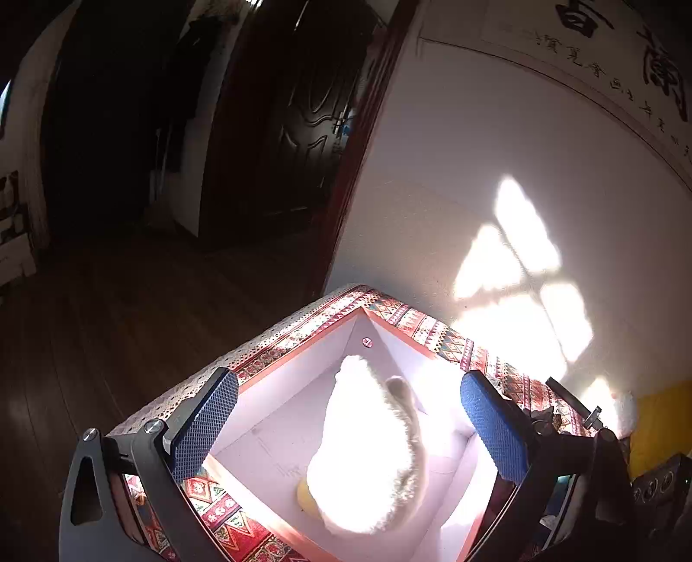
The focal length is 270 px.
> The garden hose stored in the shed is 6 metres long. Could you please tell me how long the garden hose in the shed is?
6 metres
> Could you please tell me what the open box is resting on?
A patterned cloth
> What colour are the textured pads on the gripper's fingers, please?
The textured pads are blue.
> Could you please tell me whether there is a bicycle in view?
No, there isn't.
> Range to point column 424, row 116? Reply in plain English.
The depth is 66.2 cm.
